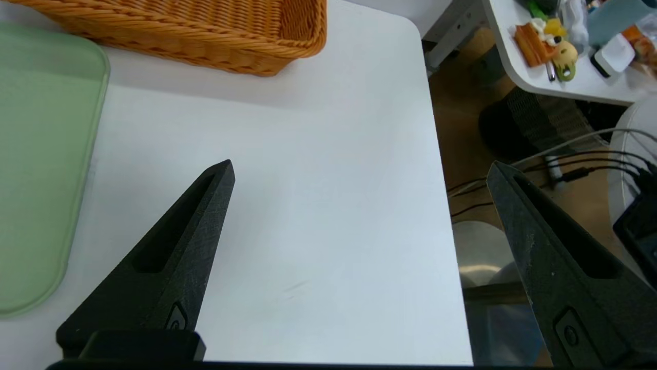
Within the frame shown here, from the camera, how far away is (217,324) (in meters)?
0.300

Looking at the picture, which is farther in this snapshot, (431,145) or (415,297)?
(431,145)

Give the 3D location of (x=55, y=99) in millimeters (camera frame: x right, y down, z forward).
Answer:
(-264, -84, 316)

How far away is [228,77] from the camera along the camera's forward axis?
0.388 m

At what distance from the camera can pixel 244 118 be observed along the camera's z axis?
1.238 feet

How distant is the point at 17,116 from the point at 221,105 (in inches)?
7.10

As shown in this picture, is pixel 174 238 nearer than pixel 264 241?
Yes

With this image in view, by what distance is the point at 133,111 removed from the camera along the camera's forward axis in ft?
1.112

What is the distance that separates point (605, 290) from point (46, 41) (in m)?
0.460

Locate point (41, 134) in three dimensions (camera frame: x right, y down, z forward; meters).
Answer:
(-0.266, -0.049, 0.302)

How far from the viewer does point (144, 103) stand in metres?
0.346

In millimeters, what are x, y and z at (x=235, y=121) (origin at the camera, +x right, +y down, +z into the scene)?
(-107, -74, 373)

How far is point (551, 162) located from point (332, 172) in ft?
5.118

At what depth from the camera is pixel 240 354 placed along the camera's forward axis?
0.298 m

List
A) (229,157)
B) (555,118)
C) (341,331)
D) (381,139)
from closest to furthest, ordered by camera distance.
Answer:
(341,331) < (229,157) < (381,139) < (555,118)

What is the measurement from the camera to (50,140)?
0.994 feet

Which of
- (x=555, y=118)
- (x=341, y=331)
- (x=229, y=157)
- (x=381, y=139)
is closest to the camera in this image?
(x=341, y=331)

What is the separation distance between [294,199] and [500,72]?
1.659 meters

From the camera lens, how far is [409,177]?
42.6cm

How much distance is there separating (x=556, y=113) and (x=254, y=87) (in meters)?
1.326

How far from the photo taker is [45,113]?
309 mm

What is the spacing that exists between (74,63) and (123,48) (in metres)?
0.049

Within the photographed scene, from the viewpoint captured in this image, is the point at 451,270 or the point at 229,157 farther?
the point at 451,270
